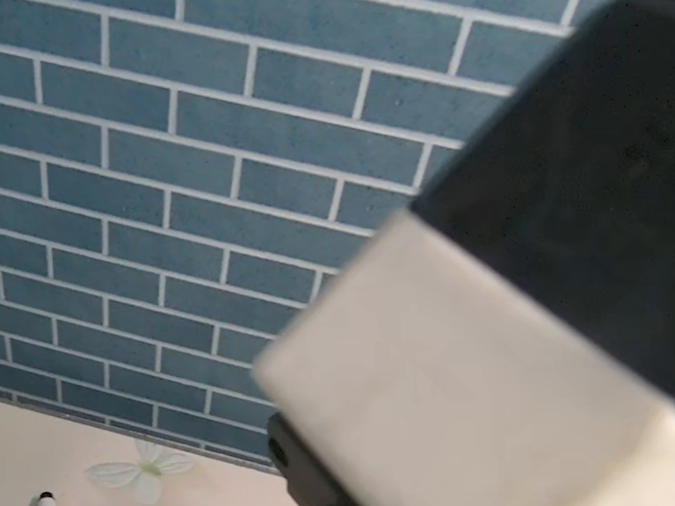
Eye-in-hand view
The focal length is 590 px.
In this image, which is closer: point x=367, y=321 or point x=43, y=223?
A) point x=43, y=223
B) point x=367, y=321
B
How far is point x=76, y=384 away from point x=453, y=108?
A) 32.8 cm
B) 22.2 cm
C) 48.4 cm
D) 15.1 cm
C
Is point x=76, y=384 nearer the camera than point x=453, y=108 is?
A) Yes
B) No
B
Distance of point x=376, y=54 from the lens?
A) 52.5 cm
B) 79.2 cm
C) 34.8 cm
A
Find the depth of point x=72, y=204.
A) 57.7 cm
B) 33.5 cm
A
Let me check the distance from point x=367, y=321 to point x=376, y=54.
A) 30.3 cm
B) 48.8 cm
B
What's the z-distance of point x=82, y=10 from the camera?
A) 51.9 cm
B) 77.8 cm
A
